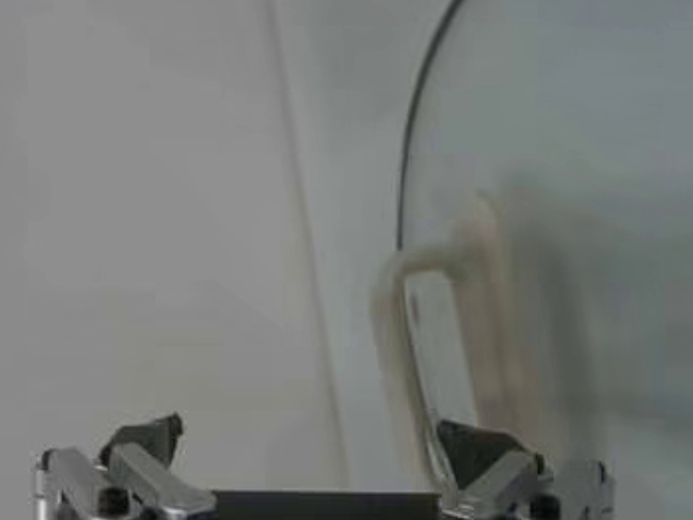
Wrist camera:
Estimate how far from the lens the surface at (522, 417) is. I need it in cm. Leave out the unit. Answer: 28.4
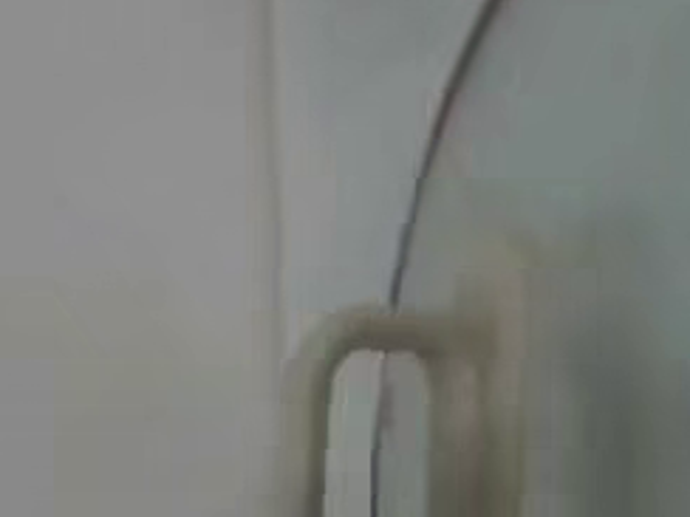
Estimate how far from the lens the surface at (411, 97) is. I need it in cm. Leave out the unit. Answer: 36.0
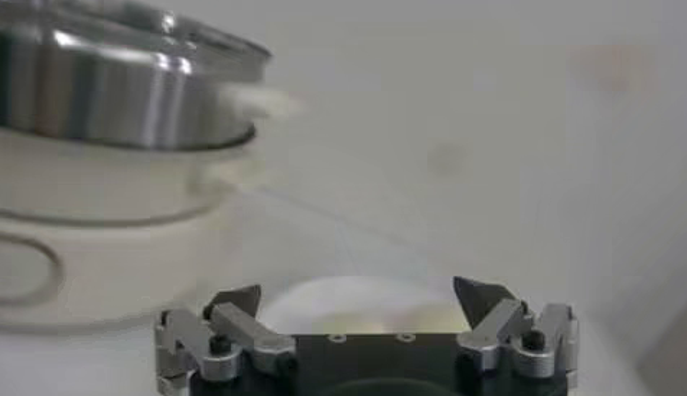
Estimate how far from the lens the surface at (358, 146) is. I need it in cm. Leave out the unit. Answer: 66.7
